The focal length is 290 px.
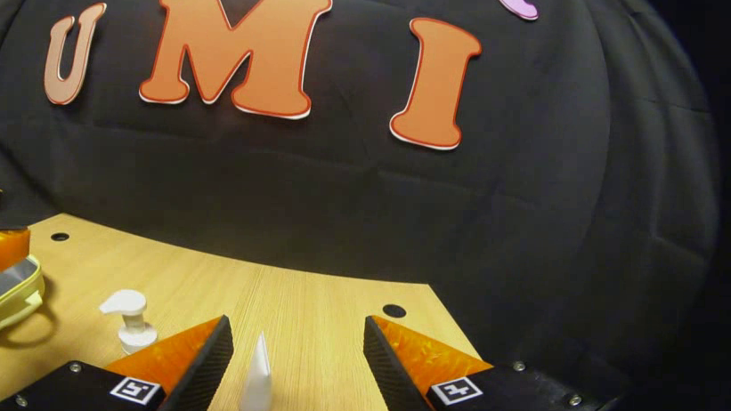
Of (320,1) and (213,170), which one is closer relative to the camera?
(320,1)

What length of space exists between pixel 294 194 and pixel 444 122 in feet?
1.136

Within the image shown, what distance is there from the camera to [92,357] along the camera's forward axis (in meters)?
0.189

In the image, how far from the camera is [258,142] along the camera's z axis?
0.495 m

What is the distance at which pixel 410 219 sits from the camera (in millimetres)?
615

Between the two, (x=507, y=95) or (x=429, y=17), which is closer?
(x=429, y=17)

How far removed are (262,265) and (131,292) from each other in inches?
17.28

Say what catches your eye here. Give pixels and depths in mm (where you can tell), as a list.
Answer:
- light wooden table (310, 321): 466 mm
- looped handle (14, 317)
- white squeeze tube (255, 378): 199 mm
- white pump bottle (129, 319): 172 mm

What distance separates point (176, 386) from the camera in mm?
62

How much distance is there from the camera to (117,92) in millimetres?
381

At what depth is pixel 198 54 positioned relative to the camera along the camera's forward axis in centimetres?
39.4

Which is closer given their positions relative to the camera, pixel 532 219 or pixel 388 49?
pixel 388 49

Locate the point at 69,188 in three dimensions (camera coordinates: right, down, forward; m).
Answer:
(-0.763, -0.047, 0.439)

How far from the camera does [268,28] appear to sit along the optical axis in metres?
0.402

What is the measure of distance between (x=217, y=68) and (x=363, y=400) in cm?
66.0

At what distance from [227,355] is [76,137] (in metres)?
0.716

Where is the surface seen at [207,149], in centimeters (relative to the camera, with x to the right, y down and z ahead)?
(-30.0, -12.6, 48.2)

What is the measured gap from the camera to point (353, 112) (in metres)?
0.502
